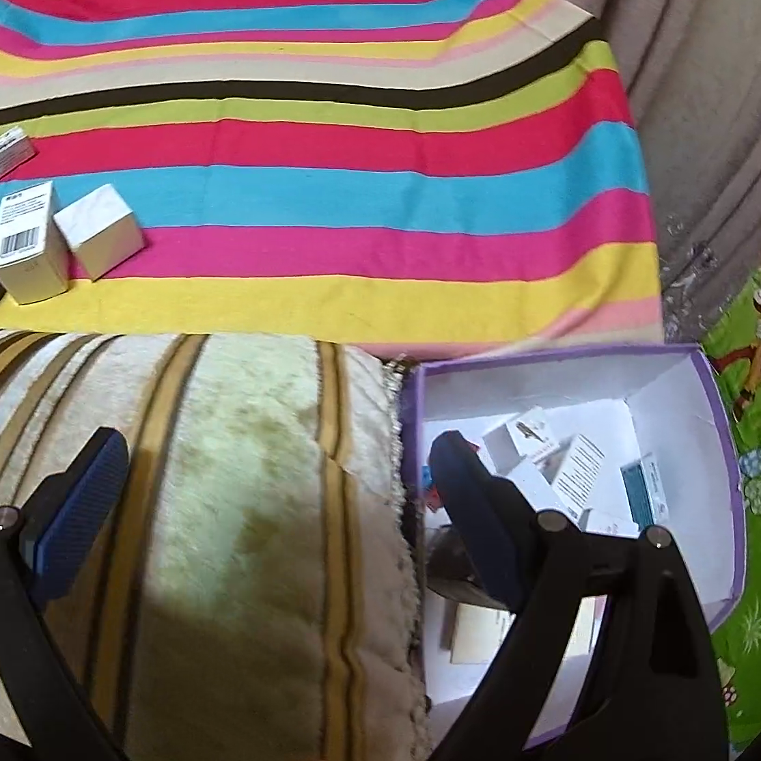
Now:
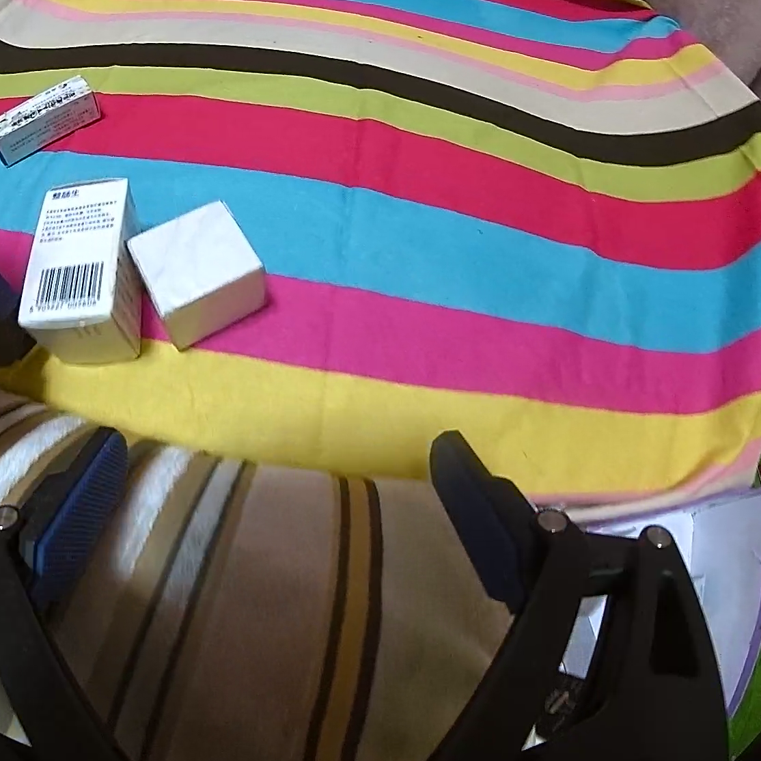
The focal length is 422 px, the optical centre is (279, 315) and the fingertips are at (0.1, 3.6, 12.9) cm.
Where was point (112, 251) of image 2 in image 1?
[43, 219]
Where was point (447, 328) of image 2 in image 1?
[278, 239]
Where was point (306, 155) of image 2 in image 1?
[178, 151]
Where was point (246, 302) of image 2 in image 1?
[132, 245]
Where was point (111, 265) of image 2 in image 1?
[43, 226]
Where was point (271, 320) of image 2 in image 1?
[150, 254]
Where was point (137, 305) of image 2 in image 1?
[64, 257]
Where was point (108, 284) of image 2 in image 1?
[42, 236]
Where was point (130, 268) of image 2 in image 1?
[55, 230]
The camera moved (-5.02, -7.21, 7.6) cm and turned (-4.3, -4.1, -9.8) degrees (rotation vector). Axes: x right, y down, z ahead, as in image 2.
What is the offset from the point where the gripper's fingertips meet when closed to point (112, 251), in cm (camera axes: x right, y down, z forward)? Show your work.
Same point in image 1: (43, 219)
Lens distortion: too large to triangulate
Depth ≈ 14.7 cm
Right of the camera ≈ -6.2 cm
Down from the camera ≈ -2.4 cm
Offset = (right, down, depth) - fingertips = (-6.2, -2.4, 14.7) - (0.1, 3.6, 12.9) = (-6.3, -6.0, 1.8) cm
If I closed now, would that point be between the fingertips? no
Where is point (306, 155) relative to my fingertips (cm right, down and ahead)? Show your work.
Same point in image 1: (178, 151)
Lens distortion: too large to triangulate
Depth ≈ 23.1 cm
Right of the camera ≈ 1.5 cm
Down from the camera ≈ -9.3 cm
Offset = (right, down, depth) - fingertips = (1.5, -9.3, 23.1) - (0.1, 3.6, 12.9) = (1.4, -12.9, 10.2) cm
If I closed now, would that point be between the fingertips? no
